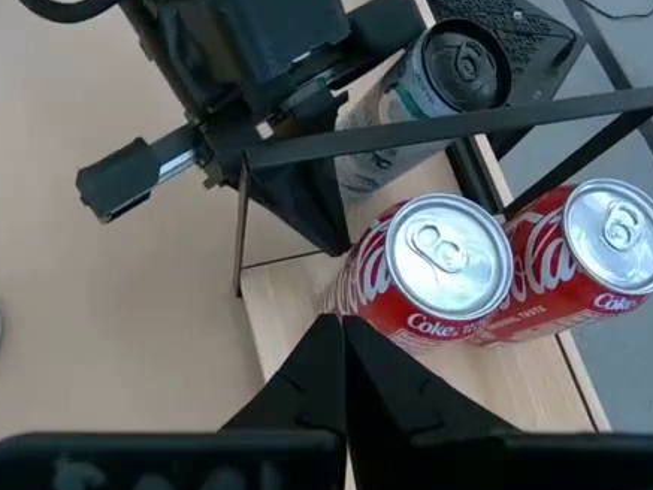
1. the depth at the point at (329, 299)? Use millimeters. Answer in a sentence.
Seen from the camera, the point at (329, 299) lies at a depth of 293 millimeters.
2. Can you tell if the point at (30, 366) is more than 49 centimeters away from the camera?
No
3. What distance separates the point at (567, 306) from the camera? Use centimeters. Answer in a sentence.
The depth of the point at (567, 306) is 22.6 centimeters.
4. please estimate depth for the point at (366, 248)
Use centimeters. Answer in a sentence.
Looking through the camera, the point at (366, 248) is about 20.9 centimeters away.
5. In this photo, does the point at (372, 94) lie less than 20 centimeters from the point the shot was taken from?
No
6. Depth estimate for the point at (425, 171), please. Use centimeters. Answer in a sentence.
Along the camera's viewing axis, the point at (425, 171) is 41.8 centimeters out.
